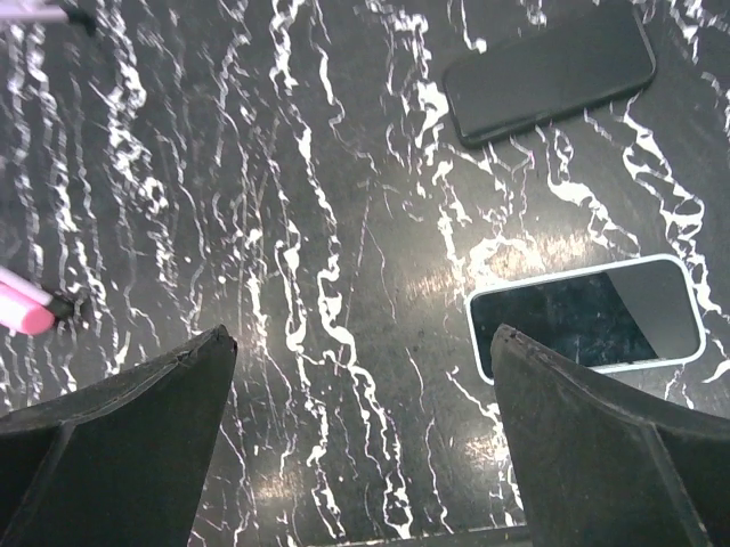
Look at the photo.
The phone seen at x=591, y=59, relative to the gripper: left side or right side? right
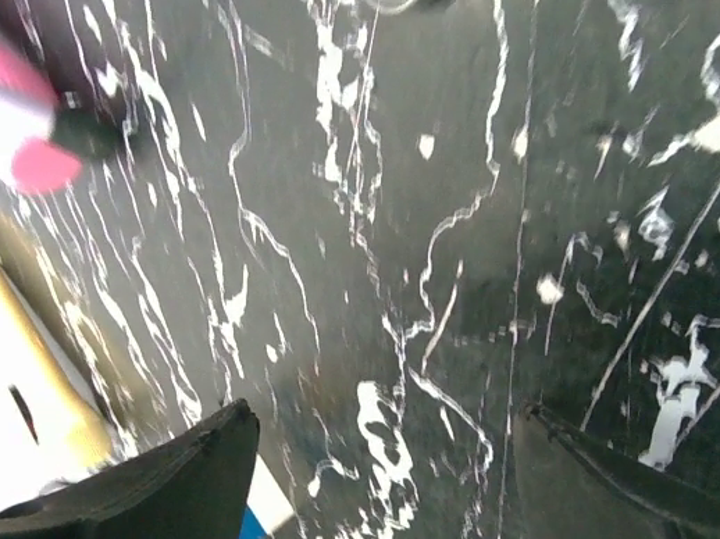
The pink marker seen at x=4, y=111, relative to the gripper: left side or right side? left
